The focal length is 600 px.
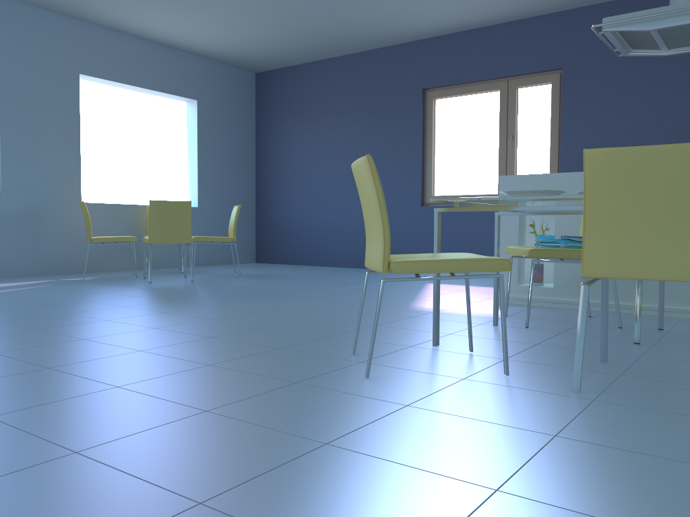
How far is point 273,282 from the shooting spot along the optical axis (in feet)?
16.9

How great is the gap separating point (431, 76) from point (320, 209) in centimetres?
204

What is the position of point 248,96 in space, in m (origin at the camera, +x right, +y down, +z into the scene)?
(-1.26, -2.11, 7.76)

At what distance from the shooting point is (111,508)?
1000mm

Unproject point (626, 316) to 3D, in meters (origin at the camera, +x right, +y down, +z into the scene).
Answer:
(1.53, 0.32, 3.25)

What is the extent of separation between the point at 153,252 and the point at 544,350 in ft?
17.2

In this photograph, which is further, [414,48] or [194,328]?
[414,48]

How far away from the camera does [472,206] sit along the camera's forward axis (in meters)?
2.41

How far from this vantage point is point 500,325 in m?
2.93

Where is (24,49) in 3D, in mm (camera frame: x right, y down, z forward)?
(-2926, -1911, 5457)

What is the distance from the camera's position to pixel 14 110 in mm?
5405

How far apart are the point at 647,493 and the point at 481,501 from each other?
0.31m

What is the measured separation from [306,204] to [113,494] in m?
6.47

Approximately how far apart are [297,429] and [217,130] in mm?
6447

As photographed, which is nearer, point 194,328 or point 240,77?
point 194,328

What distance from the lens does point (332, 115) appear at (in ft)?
23.4

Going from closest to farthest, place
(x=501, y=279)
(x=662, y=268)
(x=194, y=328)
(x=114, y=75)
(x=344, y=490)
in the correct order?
(x=344, y=490), (x=662, y=268), (x=501, y=279), (x=194, y=328), (x=114, y=75)

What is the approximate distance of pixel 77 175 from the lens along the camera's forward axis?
5.91 meters

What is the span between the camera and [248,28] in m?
6.09

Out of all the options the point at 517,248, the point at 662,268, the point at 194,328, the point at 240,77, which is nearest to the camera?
the point at 662,268

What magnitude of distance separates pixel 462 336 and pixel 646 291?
1.27m

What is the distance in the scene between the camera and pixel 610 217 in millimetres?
1680

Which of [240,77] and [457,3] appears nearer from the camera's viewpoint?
[457,3]
